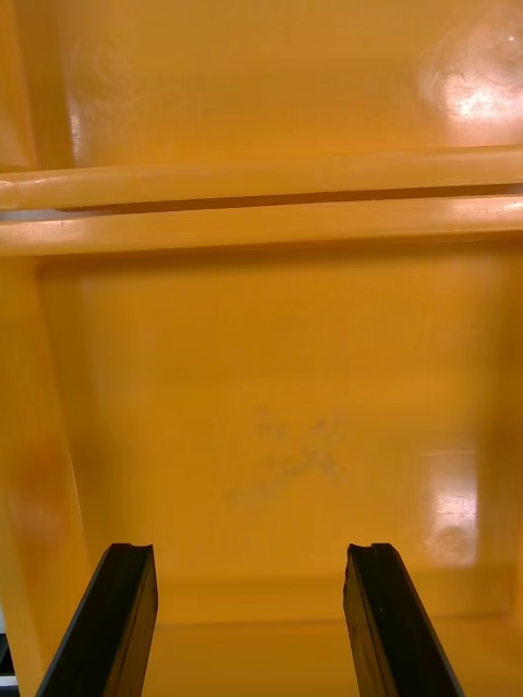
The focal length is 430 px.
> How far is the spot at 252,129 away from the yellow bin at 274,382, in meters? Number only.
0.145
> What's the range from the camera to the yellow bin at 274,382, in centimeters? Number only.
26.6
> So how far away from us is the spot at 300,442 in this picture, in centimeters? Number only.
27.6
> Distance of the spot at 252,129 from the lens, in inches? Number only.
9.1
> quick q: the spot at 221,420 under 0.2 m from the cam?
No.
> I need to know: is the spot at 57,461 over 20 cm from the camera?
Yes.
